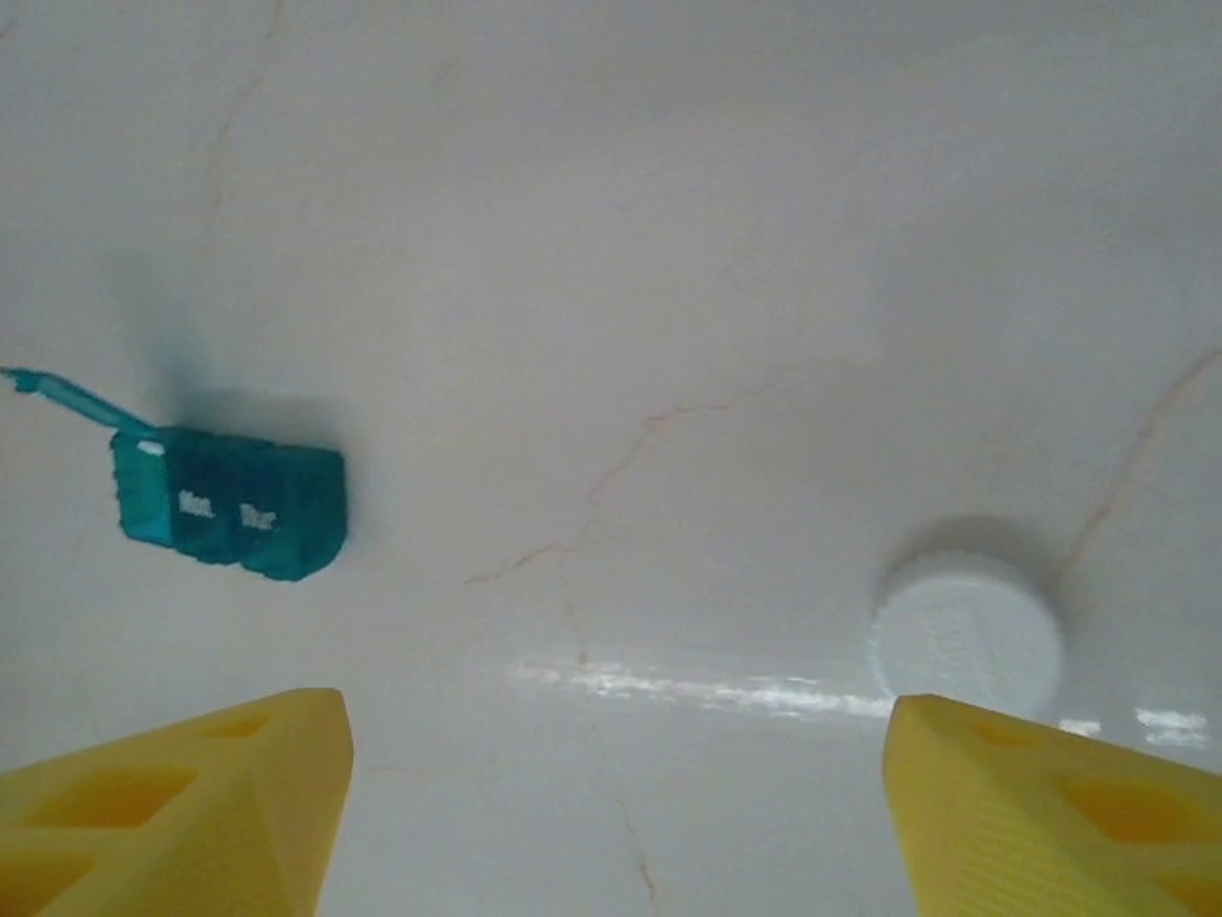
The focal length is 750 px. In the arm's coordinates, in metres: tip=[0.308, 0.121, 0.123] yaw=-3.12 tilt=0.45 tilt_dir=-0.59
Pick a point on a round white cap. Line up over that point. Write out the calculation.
Round white cap: at (969, 633)
Going straight down, the gripper lands at: (771, 507)
Gap right in the image ≈ 0.049 m
Gap up in the image ≈ -0.023 m
Image right, in the arm's axes = (cos(yaw), sin(yaw)) = (cos(-3.12), sin(-3.12)) = (-1.000, -0.022)
Image up, in the arm's axes = (-sin(yaw), cos(yaw)) = (0.022, -1.000)
Move = gap right × image right + gap up × image up = 0.049 × (-1.000, -0.022) + (-0.023) × (0.022, -1.000) = (-0.050, 0.022) m
Goal = tip + move = (0.308, 0.121) + (-0.050, 0.022) = (0.258, 0.143) m
Length of the move = √((-0.050)² + 0.022²) = 0.055 m
Already lined up (within 0.02 m)? 0.055 ≥ 0.02, so no
